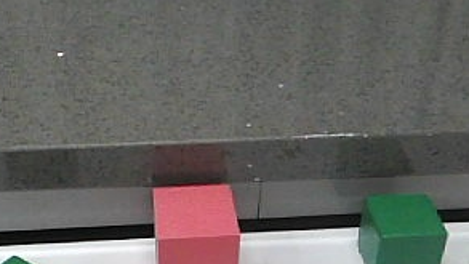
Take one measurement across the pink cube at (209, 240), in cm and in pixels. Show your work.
Physical span ≈ 5.7 cm
Edges: (157, 243), (239, 239)
Span in the image = √((239 − 157)² + (243 − 239)²) = 82 px
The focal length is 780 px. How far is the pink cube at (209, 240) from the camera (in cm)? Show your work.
Depth = focal length × physical span / span in the image = 780 × 5.7 / 82 = 54.2 cm
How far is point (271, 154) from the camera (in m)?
0.59
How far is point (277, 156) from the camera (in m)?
0.60
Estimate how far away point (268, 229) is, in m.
0.65
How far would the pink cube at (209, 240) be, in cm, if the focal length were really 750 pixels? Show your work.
Depth = focal length × physical span / span in the image = 750 × 5.7 / 82 = 52.1 cm
